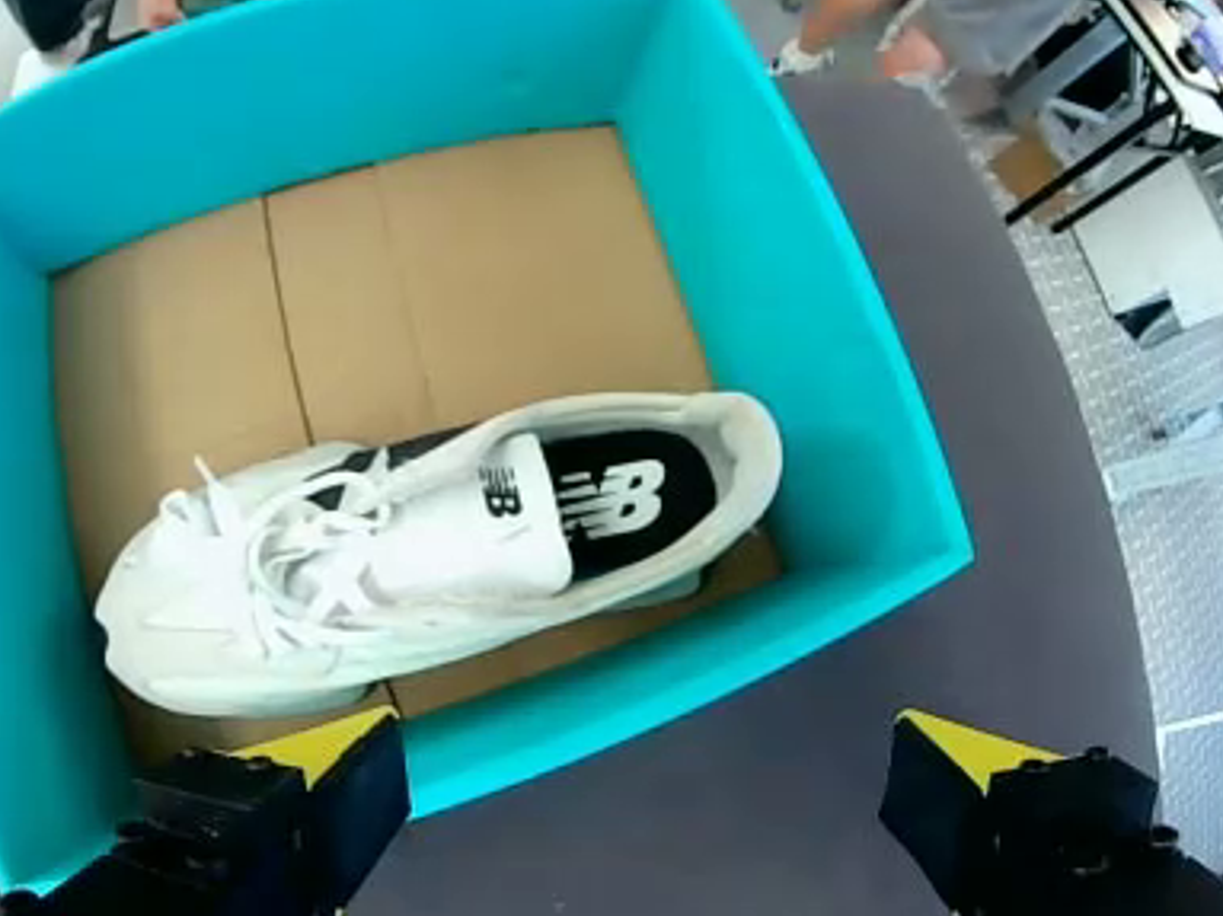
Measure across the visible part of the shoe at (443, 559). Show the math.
True size ≈ 7.6 cm
Edges: (421, 442), (462, 658)
Apparent size = √((462 - 421)² + (658 - 442)²) = 220 px
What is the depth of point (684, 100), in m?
0.295
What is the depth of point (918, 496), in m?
0.241
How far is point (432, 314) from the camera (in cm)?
32.1
